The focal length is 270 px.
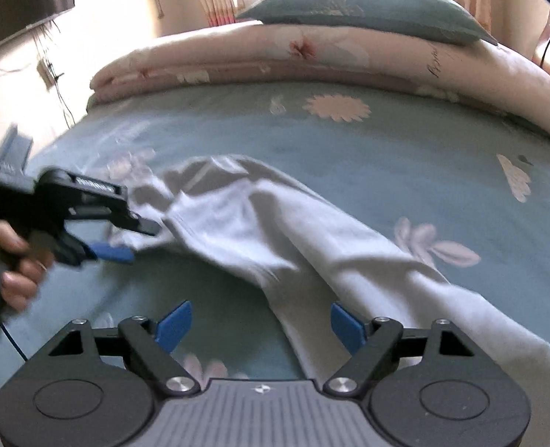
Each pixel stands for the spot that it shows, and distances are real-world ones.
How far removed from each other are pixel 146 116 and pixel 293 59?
0.410m

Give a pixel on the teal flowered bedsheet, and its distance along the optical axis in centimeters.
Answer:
[346, 154], 39.7 centimeters

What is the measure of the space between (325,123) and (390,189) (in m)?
0.201

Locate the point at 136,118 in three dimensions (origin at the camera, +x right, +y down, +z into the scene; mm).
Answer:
(-376, -294, 650)

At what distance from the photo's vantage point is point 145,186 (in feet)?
1.178

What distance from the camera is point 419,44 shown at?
465mm

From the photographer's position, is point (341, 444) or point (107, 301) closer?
point (341, 444)

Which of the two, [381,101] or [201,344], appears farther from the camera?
[381,101]

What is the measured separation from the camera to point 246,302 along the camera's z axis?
251 mm

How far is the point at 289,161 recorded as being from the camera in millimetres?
400

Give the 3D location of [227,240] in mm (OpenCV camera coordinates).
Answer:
(-46, 17, 268)

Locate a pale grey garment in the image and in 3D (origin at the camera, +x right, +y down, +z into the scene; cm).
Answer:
(308,246), at (2.9, 2.0, 23.8)

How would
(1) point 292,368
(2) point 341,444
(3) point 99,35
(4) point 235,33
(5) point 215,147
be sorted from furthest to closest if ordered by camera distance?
(3) point 99,35
(4) point 235,33
(5) point 215,147
(1) point 292,368
(2) point 341,444

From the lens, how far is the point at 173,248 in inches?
11.57

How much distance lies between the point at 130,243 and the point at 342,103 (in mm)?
481

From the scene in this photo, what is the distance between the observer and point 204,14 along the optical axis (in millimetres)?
1737

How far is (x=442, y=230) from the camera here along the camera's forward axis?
0.912 feet

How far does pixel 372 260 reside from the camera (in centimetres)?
21.0

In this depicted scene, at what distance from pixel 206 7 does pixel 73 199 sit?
2.324 metres
